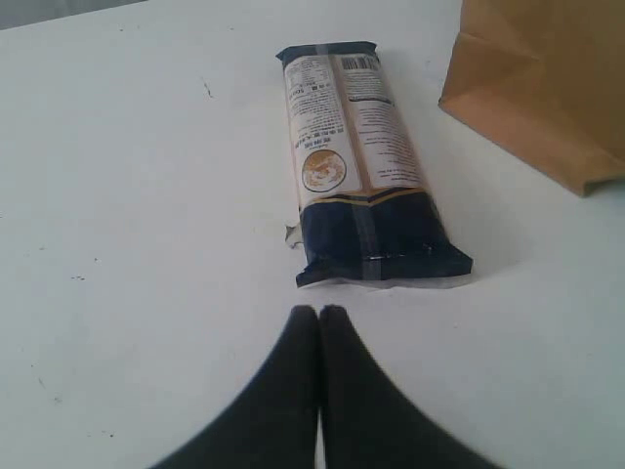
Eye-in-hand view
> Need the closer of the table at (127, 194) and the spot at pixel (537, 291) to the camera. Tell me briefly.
The spot at pixel (537, 291) is closer to the camera.
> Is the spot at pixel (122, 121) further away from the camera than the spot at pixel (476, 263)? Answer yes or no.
Yes
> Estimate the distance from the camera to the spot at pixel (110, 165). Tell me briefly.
It's roughly 379 mm from the lens.
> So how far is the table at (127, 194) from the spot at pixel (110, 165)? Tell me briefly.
Close to 43 mm.
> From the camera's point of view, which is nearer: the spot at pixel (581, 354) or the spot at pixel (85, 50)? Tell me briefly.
The spot at pixel (581, 354) is nearer the lens.
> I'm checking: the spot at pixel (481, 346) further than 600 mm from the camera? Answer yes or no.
No
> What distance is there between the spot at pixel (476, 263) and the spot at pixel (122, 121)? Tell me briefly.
317 mm or so.
